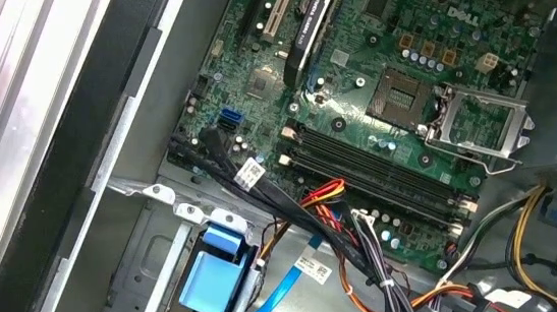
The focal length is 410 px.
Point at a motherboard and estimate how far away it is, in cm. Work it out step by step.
Pixel: (347, 45)
Endpoints: (223, 17), (522, 145)
Size in the image = sqrt((522 - 223)^2 + (145 - 17)^2) = 325 px
Actual size ≈ 25.1 cm
Distance = focal length * actual size / size in the image = 410 * 25.1 / 325 = 31.7 cm
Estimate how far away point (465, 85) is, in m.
0.323
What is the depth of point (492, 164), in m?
0.304
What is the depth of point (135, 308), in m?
0.337
